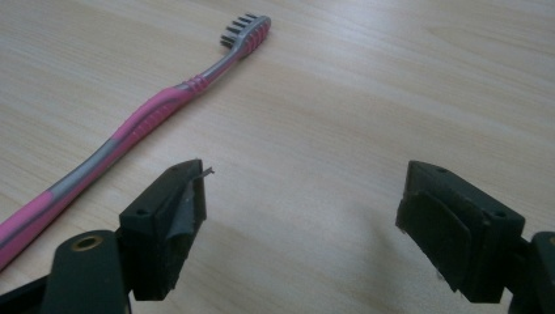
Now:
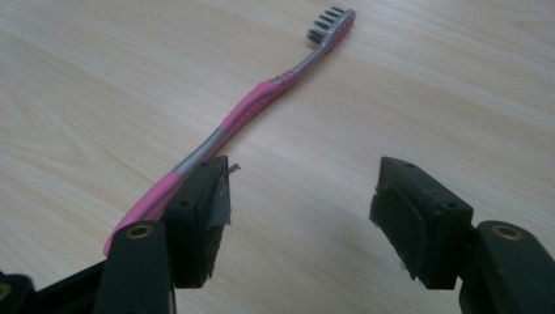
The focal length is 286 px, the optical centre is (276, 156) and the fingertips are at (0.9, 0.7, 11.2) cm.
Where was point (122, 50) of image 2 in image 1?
[12, 62]
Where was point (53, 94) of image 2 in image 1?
out of view
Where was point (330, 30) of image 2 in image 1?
[241, 35]
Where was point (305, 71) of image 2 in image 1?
[215, 76]
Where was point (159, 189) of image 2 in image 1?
[27, 211]
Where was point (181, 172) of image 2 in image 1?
[59, 192]
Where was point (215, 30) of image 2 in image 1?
[123, 40]
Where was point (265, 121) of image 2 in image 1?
[170, 131]
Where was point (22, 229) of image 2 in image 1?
out of view
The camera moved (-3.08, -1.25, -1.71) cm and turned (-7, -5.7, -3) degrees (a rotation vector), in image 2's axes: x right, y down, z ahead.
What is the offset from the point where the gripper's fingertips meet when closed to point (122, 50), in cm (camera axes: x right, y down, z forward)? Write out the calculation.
Match in image 1: (12, 62)
Lens distortion: small
Without the rotation = (12, 62) rotated by (7, 5.7, 3) degrees = (55, 18)
Parallax in x = 55 - 122 = -67 px
Pixels from centre = 55 - 276 = -221 px
Depth = (focal length · move right - pixels from centre · move ahead) / parallax = (286 · (-3.08) - (-221) · (-1.71)) / (-67) = (-880.88 - 377.91) / (-67) = -1258.79 / (-67) = 18.8 cm
Right of the camera ≈ -10.3 cm
Down from the camera ≈ -7.1 cm
Offset = (right, down, depth) - fingertips = (-10.3, -7.1, 18.8) - (0.9, 0.7, 11.2) = (-11.2, -7.8, 7.6) cm
Would the fingertips close on that exact spot? no
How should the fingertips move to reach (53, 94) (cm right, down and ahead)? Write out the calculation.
Match in image 1: out of view, so can't triangulate
Estimated depth ≈ 17.8 cm
Right of the camera ≈ -14.1 cm
Down from the camera ≈ -3.9 cm
Offset = (right, down, depth) - fingertips = (-14.1, -3.9, 17.8) - (0.9, 0.7, 11.2) = (-15.0, -4.6, 6.6) cm
Would the fingertips close on that exact spot? no
